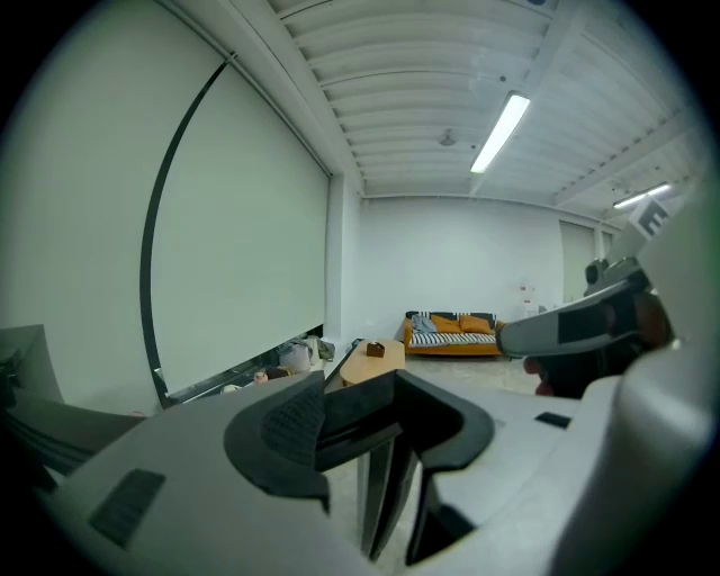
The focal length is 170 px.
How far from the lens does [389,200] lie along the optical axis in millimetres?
2986

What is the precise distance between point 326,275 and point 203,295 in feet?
5.013

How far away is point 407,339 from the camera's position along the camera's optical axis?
7.851 feet

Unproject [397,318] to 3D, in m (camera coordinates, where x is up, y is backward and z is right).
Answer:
(-0.556, -3.058, 0.721)

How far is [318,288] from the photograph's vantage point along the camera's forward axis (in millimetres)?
2003

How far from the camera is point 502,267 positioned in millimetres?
2596

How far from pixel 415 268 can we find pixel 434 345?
1.386 metres

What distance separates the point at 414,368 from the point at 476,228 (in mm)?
2663

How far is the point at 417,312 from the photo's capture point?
297.5 cm

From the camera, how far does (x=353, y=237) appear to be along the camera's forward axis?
260.0cm

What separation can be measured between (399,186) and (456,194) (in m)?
1.027

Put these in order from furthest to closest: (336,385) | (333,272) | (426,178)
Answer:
(426,178), (333,272), (336,385)

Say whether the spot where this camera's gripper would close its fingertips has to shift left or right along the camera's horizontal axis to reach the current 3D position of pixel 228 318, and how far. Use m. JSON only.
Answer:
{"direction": "left", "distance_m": 0.768}

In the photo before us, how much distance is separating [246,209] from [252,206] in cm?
5.8

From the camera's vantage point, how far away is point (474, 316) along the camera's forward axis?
2693 mm

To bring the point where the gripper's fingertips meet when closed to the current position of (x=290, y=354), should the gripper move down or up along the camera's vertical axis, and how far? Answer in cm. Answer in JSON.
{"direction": "down", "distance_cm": 49.2}

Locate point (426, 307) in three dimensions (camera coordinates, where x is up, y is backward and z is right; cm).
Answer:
(-34.2, -294.6, 123.9)

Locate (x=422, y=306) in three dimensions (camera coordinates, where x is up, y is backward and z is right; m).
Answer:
(-0.322, -2.962, 1.158)

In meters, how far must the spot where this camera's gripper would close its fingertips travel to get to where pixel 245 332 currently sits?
1.157

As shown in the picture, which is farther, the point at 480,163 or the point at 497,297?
the point at 497,297

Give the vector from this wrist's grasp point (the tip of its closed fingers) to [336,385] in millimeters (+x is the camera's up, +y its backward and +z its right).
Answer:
(-1070, -1705, -258)

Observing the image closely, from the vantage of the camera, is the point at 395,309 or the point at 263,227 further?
the point at 395,309

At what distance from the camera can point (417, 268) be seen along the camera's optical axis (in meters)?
2.944

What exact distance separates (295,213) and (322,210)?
602 millimetres

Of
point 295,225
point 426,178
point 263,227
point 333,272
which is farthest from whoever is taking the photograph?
point 426,178

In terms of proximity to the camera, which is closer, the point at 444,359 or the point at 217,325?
the point at 217,325

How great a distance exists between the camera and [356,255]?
2.737 meters
